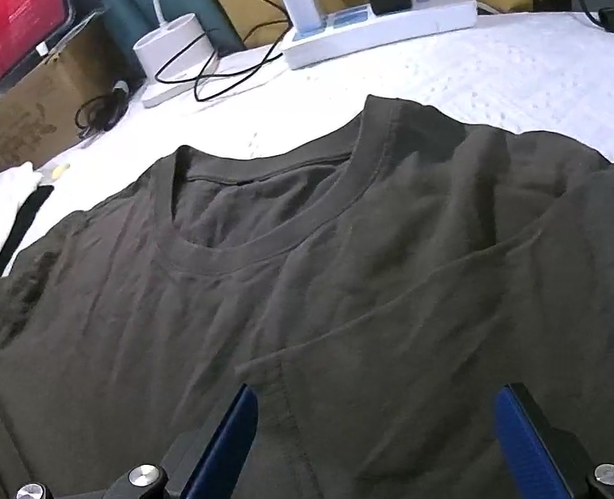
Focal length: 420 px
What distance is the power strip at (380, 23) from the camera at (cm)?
34 cm.

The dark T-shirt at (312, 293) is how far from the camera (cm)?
19 cm.

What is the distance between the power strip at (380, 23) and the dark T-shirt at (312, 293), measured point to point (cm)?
28 cm.

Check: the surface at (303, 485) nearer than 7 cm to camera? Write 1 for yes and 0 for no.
0

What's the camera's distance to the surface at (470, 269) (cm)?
16 cm.

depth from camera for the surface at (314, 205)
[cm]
23 cm.

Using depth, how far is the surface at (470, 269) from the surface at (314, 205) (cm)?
10 cm.

